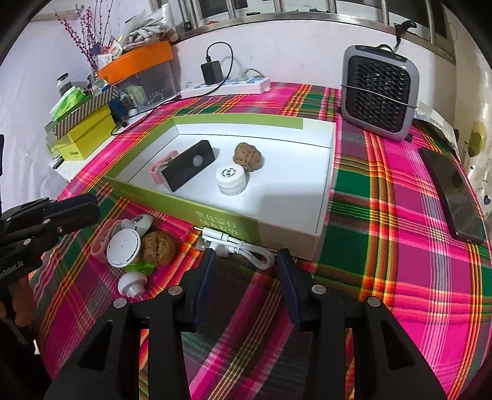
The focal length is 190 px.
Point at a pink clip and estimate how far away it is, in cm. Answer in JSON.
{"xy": [100, 243], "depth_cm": 14.6}
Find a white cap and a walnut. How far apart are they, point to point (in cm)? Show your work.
White cap: at (231, 180), depth ≈ 16.5 cm
Walnut: at (158, 248), depth ≈ 12.8 cm
Offset across the image ≈ 7.5 cm
Depth offset = 16.5 − 12.8 = 3.7 cm
Distance = √(offset across the image² + depth offset²) = √(7.5² + 3.7²) = 8.4 cm
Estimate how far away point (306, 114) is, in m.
0.278
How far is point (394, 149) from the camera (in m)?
0.197
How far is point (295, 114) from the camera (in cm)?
28.5
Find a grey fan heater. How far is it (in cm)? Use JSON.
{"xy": [380, 92], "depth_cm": 17.2}
